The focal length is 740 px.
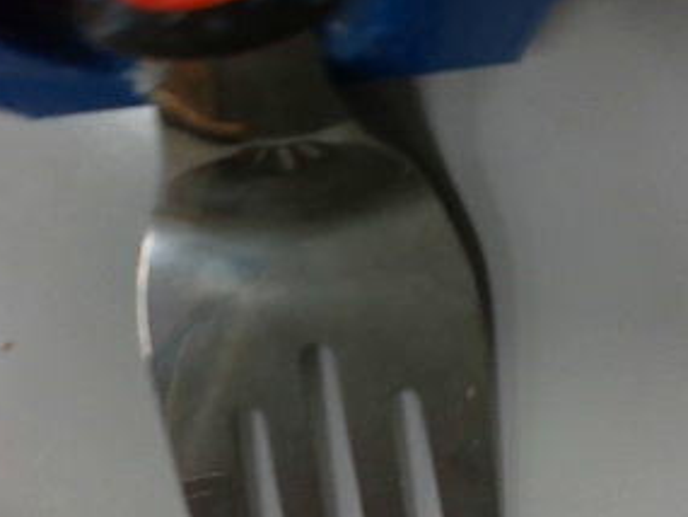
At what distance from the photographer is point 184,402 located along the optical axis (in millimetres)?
96

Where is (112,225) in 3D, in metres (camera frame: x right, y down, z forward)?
(-0.029, -0.004, 0.093)

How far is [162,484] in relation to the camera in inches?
4.16

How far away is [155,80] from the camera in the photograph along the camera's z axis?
63mm

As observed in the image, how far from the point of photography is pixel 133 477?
4.16 inches

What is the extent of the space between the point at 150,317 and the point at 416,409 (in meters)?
0.036

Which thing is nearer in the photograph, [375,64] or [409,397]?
[375,64]

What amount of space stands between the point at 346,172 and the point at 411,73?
0.014m

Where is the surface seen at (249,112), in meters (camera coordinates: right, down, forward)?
(-0.009, -0.014, 0.071)

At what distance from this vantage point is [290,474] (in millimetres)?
100

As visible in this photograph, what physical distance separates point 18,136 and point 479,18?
0.198 feet

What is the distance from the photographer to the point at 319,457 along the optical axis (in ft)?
0.326

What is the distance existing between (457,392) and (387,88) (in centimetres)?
3.9

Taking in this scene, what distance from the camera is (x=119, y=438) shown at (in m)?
0.104

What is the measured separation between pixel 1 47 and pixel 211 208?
0.036m

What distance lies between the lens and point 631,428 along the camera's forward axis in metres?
0.099

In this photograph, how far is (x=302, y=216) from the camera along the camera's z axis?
0.280 ft

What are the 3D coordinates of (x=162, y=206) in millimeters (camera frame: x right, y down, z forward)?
(-21, -6, 86)

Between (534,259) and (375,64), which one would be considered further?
(534,259)

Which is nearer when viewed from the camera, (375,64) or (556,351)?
(375,64)
